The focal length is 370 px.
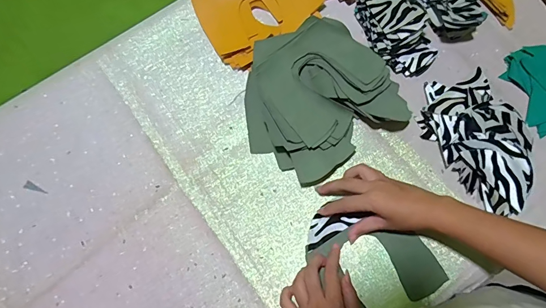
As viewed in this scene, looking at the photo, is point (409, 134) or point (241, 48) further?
point (241, 48)

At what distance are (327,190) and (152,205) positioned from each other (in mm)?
238

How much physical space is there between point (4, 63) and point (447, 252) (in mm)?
650

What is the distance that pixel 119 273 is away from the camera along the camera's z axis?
51.1cm

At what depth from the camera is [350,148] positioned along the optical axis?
49.4 cm

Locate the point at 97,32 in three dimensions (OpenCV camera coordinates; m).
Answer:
(-0.268, -0.191, 0.600)

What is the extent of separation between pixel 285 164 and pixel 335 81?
135 mm

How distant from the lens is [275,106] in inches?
19.23

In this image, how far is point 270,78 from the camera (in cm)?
48.9

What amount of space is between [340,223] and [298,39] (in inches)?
10.09

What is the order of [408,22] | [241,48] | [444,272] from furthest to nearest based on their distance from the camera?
[241,48] → [408,22] → [444,272]

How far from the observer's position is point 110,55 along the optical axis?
607 millimetres

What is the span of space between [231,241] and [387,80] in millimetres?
310

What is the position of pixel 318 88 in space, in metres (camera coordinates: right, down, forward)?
(0.065, -0.091, 0.502)

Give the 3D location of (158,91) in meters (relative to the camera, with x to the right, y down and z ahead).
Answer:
(-0.170, -0.097, 0.579)

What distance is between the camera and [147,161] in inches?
21.71

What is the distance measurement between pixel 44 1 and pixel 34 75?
11.9 centimetres

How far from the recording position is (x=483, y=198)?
45.3 centimetres

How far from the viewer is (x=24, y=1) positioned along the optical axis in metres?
0.519

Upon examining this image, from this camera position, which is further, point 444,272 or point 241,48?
point 241,48

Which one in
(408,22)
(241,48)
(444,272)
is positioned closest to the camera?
(444,272)

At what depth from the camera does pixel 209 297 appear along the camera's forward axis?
1.592 feet

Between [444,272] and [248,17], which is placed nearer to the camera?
[444,272]
